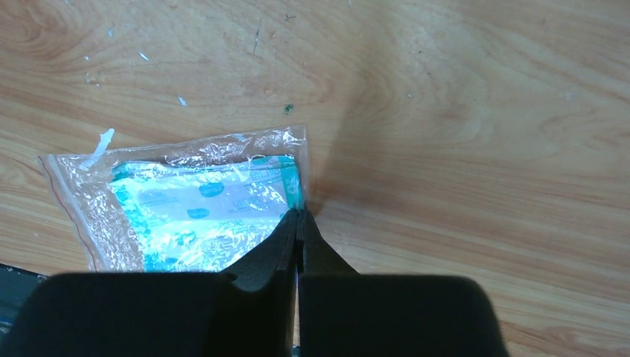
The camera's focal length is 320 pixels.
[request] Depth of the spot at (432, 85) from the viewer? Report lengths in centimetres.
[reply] 11.3cm
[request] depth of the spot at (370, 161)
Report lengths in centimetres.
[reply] 13.1cm
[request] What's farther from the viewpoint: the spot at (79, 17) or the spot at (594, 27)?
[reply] the spot at (79, 17)
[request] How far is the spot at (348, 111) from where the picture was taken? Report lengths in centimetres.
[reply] 12.2cm
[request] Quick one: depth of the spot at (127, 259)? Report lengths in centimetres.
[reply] 18.4cm
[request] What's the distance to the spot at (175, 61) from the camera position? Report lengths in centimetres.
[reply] 12.1cm
